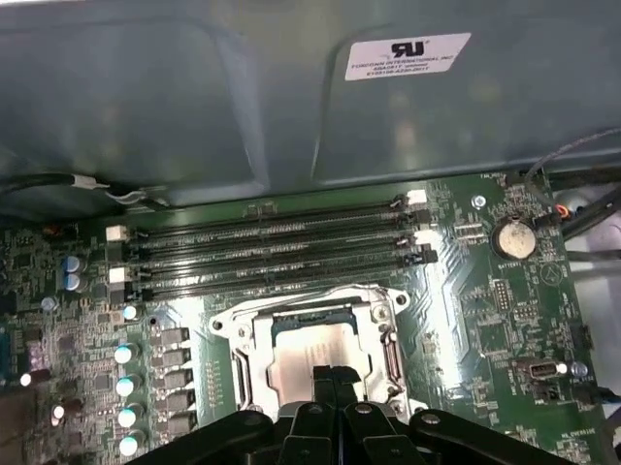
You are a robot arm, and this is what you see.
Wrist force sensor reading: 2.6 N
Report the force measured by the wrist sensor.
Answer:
2.6 N
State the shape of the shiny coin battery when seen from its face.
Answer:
round
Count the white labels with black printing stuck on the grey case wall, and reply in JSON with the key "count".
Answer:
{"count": 1}
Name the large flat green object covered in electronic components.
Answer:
a motherboard
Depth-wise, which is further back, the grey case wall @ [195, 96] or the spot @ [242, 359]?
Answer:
The spot @ [242, 359].
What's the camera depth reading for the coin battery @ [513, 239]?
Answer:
Approximately 0.201 m.
